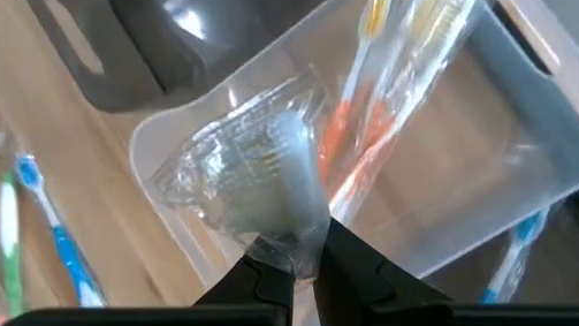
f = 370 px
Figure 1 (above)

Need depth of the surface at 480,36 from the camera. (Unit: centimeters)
About 21.5 cm.
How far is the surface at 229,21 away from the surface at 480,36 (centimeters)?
About 15.7 cm.
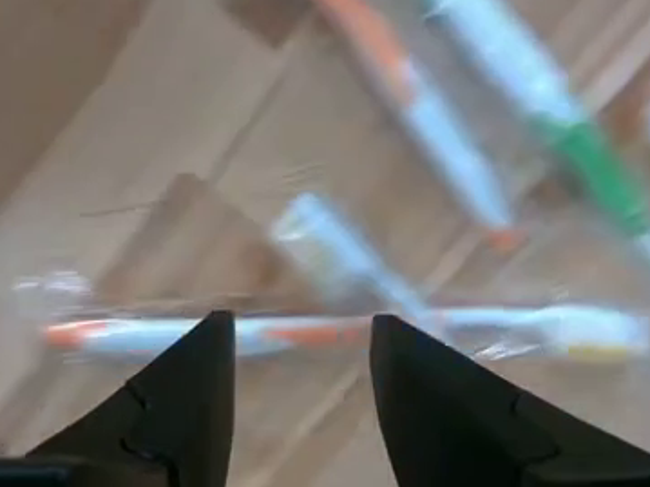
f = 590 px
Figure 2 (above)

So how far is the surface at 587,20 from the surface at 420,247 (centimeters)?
About 8.4 cm.
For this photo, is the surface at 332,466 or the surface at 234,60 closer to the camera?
The surface at 234,60.
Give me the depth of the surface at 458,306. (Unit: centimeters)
About 20.6 cm.
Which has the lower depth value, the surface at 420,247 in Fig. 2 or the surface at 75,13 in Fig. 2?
The surface at 75,13 in Fig. 2.
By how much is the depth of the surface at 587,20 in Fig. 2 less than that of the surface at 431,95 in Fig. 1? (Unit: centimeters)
4.7 cm.
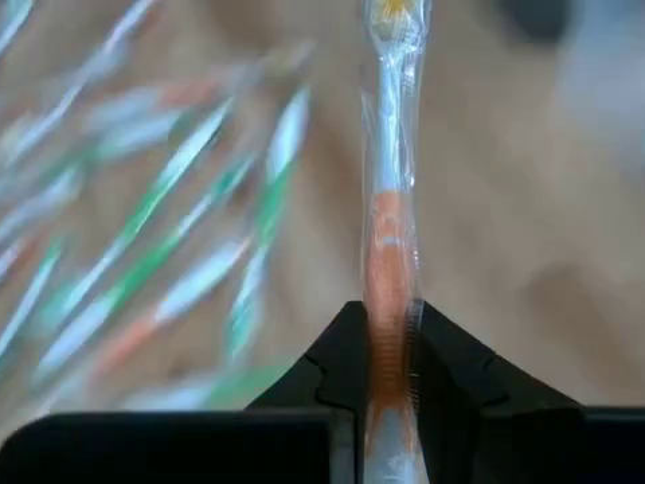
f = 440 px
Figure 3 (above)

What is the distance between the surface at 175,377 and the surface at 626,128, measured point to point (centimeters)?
About 30.7 cm.
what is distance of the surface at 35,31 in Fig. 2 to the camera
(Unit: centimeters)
About 13.9 cm.
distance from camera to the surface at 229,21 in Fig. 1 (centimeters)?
About 25.5 cm.
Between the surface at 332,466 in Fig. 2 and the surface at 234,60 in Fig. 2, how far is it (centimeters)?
About 14.2 cm.
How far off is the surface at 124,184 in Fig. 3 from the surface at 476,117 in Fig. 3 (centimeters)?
About 24.7 cm.
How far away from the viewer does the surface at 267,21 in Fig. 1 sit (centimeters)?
About 25.0 cm.
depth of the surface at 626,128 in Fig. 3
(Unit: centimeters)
About 25.3 cm.
